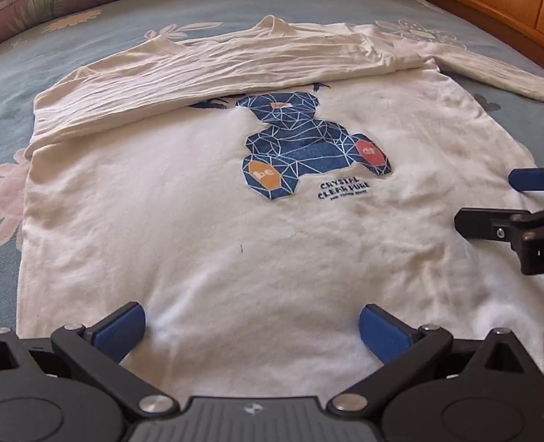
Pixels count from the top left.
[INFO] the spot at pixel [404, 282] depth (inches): 6.3
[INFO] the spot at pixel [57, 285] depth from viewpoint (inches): 5.8
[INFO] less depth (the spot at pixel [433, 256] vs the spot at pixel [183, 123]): spot at pixel [433, 256]
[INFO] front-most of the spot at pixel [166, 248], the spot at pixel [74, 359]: spot at pixel [74, 359]
